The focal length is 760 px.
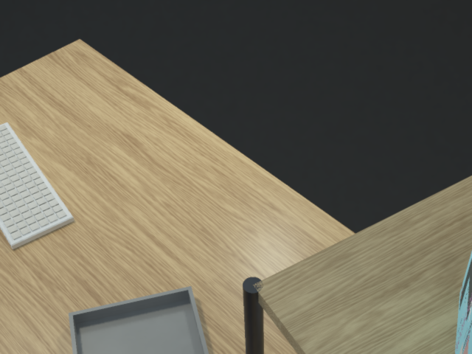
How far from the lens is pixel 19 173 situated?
1.585m

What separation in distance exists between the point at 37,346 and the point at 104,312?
125 mm

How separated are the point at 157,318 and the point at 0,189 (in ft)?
1.535

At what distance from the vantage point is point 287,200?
1.526 m

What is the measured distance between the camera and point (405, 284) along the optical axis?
0.724 metres

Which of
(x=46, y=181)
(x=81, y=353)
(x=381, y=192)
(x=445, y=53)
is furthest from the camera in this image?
(x=445, y=53)

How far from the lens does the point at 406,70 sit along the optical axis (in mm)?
3217

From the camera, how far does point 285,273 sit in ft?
2.422

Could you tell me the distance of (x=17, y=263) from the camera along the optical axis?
143.2cm

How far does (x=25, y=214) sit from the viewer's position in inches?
59.00

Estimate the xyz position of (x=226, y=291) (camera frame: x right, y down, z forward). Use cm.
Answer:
(-1.7, 20.8, 136.8)

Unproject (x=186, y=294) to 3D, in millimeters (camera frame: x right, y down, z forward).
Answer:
(-87, 209, 1345)

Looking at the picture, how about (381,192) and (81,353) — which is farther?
(381,192)

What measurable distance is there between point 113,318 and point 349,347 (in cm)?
73.5

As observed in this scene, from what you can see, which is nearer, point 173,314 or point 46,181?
point 173,314

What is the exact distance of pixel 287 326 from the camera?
27.32 inches

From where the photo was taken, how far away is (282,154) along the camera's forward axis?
112.91 inches

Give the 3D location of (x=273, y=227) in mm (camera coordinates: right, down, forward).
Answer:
(74, 99, 1475)

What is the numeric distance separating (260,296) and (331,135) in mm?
2259

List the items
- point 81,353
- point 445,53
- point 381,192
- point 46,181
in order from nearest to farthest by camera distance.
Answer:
1. point 81,353
2. point 46,181
3. point 381,192
4. point 445,53

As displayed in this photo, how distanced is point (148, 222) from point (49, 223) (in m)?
0.194

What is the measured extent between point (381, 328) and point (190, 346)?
649 mm

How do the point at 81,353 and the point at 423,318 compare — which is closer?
the point at 423,318
